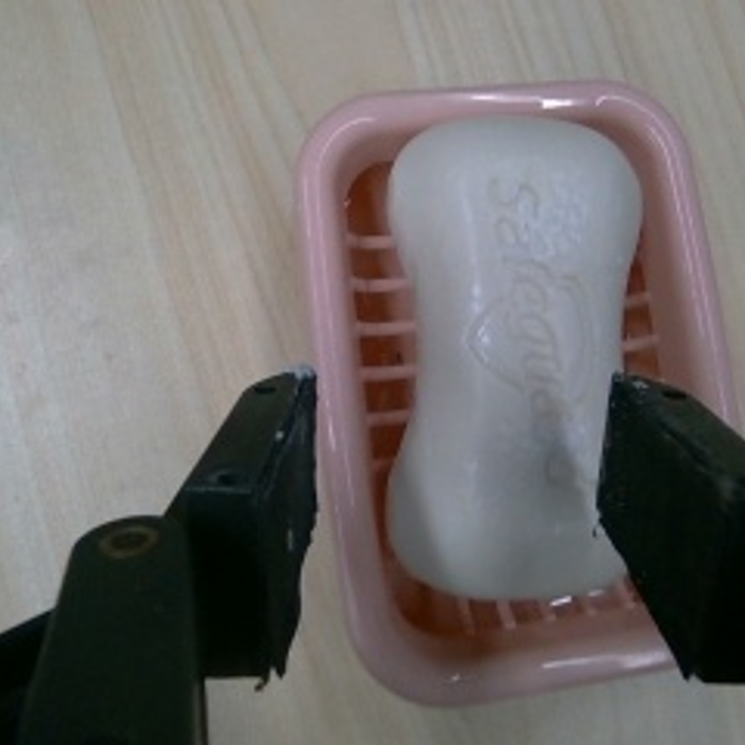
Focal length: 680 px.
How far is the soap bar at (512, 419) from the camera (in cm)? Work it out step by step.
Real size ~ 9.1 cm
Endpoints: (511, 600), (516, 119)
Size in pixels = sqrt((516 - 511)**2 + (600 - 119)**2) = 481 px
Distance = focal length * real size / size in pixels = 680 * 9.1 / 481 = 12.9 cm
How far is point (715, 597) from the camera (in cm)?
7.2
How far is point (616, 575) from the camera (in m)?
0.126
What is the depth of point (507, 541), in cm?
12.0
